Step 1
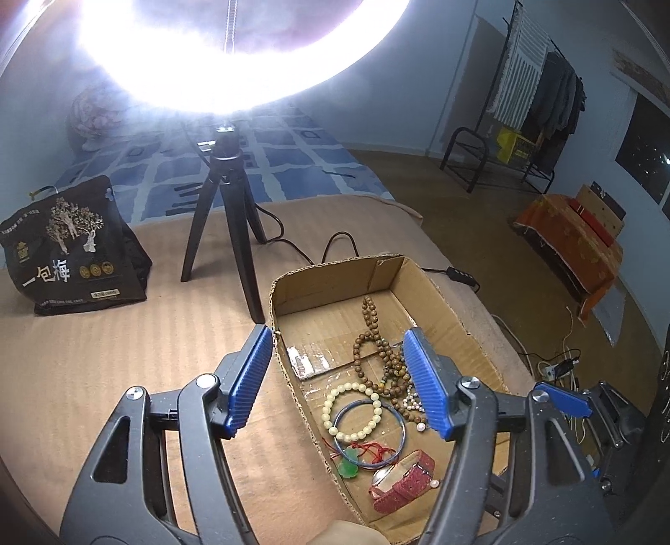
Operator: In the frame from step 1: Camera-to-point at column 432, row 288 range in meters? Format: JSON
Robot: {"result_m": 0.27}
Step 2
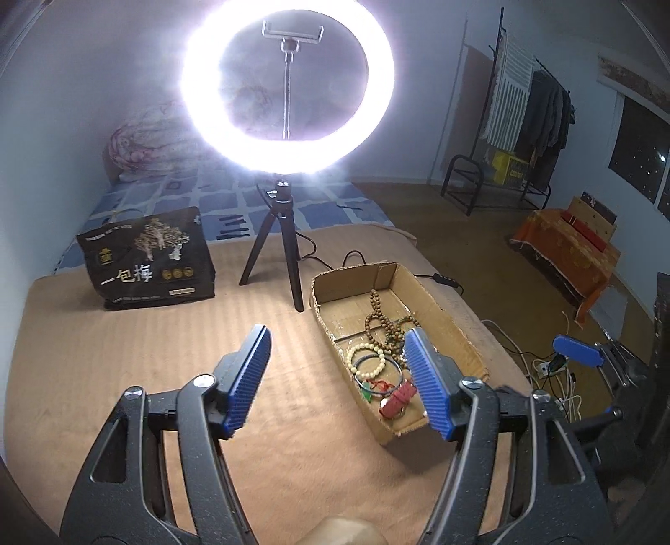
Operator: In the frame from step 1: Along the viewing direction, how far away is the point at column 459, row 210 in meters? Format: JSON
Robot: {"result_m": 1.31}
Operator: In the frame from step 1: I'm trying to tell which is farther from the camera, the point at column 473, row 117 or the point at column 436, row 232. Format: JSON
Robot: {"result": "point at column 473, row 117"}
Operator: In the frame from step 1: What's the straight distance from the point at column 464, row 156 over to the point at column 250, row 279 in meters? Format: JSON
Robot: {"result_m": 2.31}
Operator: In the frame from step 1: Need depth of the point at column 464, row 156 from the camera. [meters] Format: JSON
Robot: {"result_m": 1.95}
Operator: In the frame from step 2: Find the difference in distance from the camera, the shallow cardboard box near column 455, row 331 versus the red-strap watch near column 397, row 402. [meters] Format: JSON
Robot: {"result_m": 0.09}
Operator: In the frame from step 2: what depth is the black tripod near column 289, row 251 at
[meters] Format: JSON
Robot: {"result_m": 0.39}
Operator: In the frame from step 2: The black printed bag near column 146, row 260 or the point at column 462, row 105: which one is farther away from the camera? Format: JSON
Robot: {"result": "point at column 462, row 105"}
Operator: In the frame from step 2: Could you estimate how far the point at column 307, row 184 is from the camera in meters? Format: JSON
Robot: {"result_m": 0.88}
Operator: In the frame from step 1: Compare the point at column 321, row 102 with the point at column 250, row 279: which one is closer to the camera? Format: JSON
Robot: {"result": "point at column 250, row 279"}
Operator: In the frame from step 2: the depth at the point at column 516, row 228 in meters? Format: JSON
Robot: {"result_m": 1.70}
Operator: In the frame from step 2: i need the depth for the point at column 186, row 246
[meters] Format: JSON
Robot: {"result_m": 0.36}
